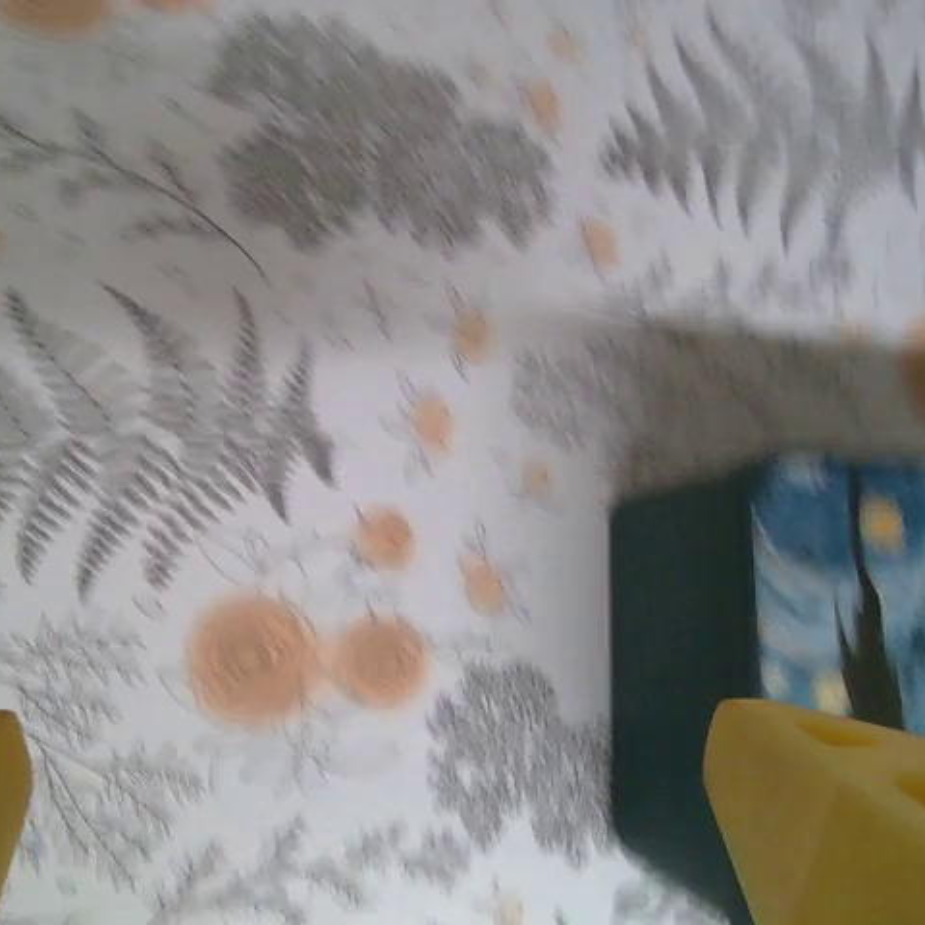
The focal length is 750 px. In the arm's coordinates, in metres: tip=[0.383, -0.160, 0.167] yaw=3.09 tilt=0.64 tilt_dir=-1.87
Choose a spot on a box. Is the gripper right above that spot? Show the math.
Box: at (810, 638)
Where the gripper would land: (279, 649)
Gap right in the image ~ 0.127 m
Gap up in the image ~ 0.005 m
Image right, in the arm's axes = (cos(yaw), sin(yaw)) = (cos(3.09), sin(3.09)) = (-0.999, 0.052)
Image up, in the arm's axes = (-sin(yaw), cos(yaw)) = (-0.052, -0.999)
Move = gap right * image right + gap up * image up = 0.127 * (-0.999, 0.052) + 0.005 * (-0.052, -0.999) = (-0.127, 0.002) m
New position = tip + move = (0.383, -0.160) + (-0.127, 0.002) = (0.256, -0.158) m
Distance to move = sqrt((-0.127)**2 + 0.002**2) = 0.127 m
Lined up (within 0.02 m)? 0.127 >= 0.02, so no
